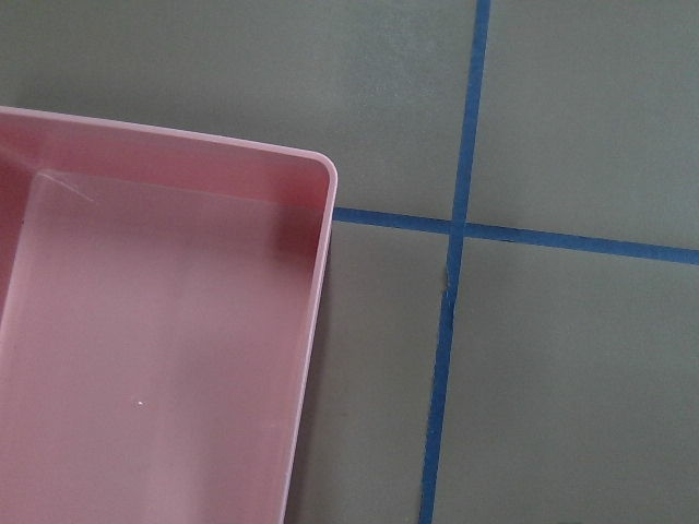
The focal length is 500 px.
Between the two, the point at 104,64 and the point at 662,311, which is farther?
the point at 104,64

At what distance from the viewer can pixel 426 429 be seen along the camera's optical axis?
35.0 cm

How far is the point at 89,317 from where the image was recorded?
0.36 meters

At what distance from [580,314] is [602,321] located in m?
0.02

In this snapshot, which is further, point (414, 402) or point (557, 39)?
point (557, 39)

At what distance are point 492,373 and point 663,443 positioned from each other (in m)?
0.12

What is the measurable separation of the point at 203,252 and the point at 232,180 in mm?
63

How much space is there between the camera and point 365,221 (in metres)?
0.37

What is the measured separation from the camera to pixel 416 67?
1.235ft

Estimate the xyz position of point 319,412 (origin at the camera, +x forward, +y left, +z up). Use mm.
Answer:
(353, 22, -106)

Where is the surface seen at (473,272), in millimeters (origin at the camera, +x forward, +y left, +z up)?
(360, -87, -9)

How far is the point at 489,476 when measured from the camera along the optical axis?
1.133 ft

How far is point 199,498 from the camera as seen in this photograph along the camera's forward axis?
13.63 inches

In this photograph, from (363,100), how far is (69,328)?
269mm

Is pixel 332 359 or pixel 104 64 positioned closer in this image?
pixel 332 359

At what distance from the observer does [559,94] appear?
37.1 cm

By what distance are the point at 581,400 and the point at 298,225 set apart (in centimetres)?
23.2

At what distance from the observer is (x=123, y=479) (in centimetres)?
34.8

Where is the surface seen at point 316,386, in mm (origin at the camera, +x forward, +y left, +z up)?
(355, 24, -89)

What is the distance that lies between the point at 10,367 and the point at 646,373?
447 mm

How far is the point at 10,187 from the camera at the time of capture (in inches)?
13.93
